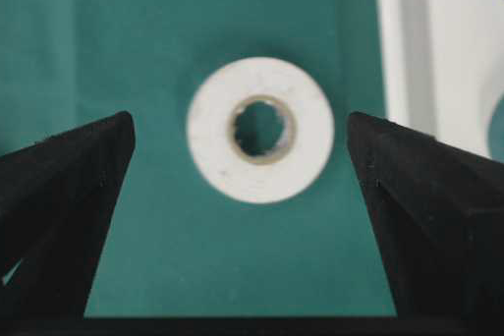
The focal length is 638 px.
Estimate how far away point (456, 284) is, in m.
0.12
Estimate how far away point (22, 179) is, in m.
0.10
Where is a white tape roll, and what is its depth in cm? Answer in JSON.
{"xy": [260, 129], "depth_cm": 34.1}
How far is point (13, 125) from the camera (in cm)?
32.4
